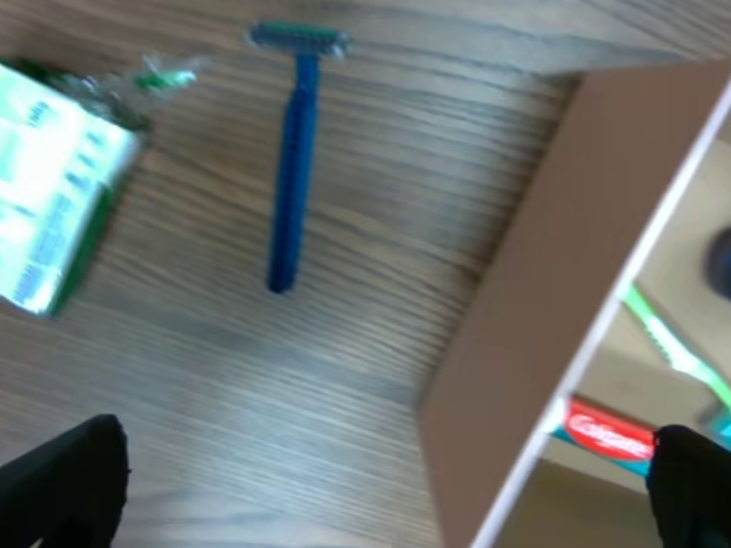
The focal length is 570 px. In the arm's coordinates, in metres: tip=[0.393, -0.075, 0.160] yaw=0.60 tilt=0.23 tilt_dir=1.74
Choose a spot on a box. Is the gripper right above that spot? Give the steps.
Box: at (702, 147)
Going straight down, the gripper lands at: (354, 231)
Gap right in the image ≈ 0.092 m
Gap up in the image ≈ 0.046 m
Image right, in the arm's axes = (cos(yaw), sin(yaw)) = (cos(0.60), sin(0.60)) = (0.825, 0.565)
Image up, in the arm's axes = (-sin(yaw), cos(yaw)) = (-0.565, 0.825)
Move = gap right * image right + gap up * image up = 0.092 * (0.825, 0.565) + 0.046 * (-0.565, 0.825) = (0.050, 0.090) m
New position = tip + move = (0.393, -0.075) + (0.050, 0.090) = (0.443, 0.015) m
Length of the move = sqrt(0.050^2 + 0.090^2) = 0.103 m
Lined up (within 0.02 m)? 0.103 >= 0.02, so no
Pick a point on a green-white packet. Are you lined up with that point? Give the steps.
Green-white packet: at (56, 124)
Going straight down, the gripper lands at: (354, 231)
Gap right in the image ≈ -0.111 m
Gap up in the image ≈ 0.048 m
Image right, in the arm's axes = (cos(yaw), sin(yaw)) = (cos(0.60), sin(0.60)) = (0.825, 0.565)
Image up, in the arm's axes = (-sin(yaw), cos(yaw)) = (-0.565, 0.825)
Move = gap right * image right + gap up * image up = -0.111 * (0.825, 0.565) + 0.048 * (-0.565, 0.825) = (-0.119, -0.023) m
New position = tip + move = (0.393, -0.075) + (-0.119, -0.023) = (0.274, -0.098) m
Length of the move = sqrt((-0.119)^2 + (-0.023)^2) = 0.121 m
Lined up (within 0.02 m)? 0.121 >= 0.02, so no
